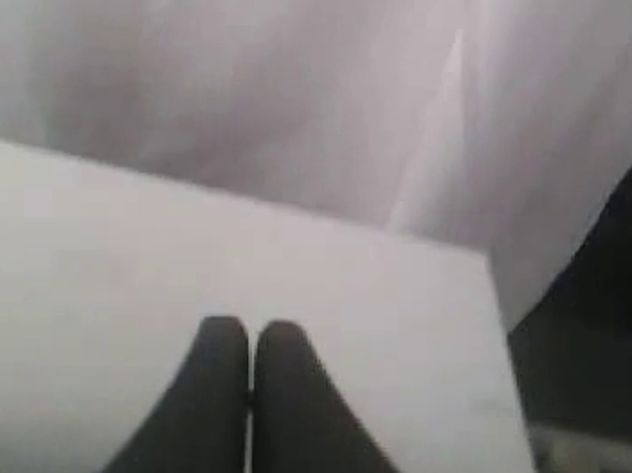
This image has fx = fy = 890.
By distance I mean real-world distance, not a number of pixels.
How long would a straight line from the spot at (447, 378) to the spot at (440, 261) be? 10.7 cm.
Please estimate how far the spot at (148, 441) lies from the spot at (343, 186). 70.3 cm.
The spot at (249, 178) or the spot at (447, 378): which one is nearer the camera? The spot at (447, 378).
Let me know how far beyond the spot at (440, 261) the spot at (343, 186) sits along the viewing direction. 10.8 cm.
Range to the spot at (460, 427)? 57.4 cm.
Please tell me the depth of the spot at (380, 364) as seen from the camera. 59.6 cm.
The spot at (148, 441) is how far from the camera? 8.6 cm.
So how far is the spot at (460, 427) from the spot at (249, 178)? 30.6 cm.
